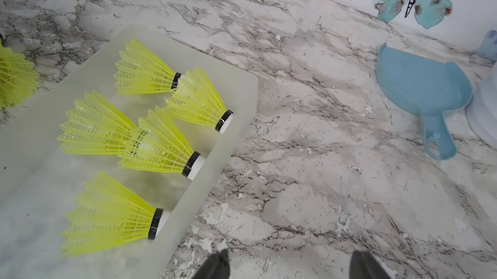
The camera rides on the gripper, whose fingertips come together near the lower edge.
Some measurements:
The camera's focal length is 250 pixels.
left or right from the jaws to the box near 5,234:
Left
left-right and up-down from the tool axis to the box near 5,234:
24.8 cm left, 8.8 cm down
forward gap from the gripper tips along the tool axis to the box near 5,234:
9.2 cm
